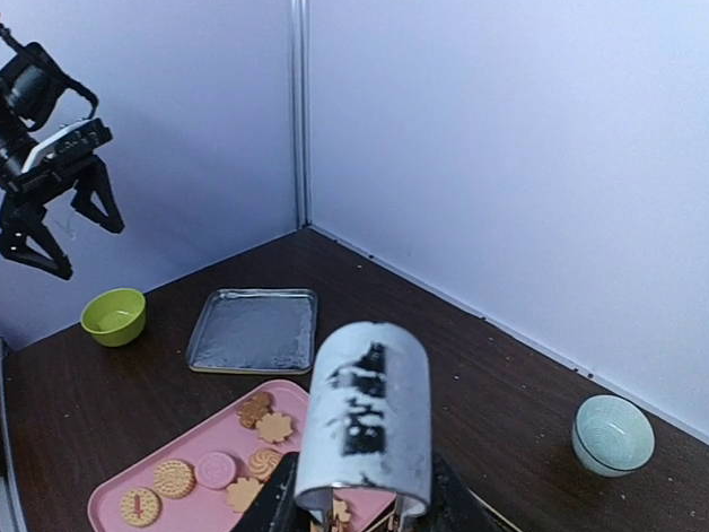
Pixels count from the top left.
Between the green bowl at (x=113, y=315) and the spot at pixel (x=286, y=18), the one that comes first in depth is the green bowl at (x=113, y=315).
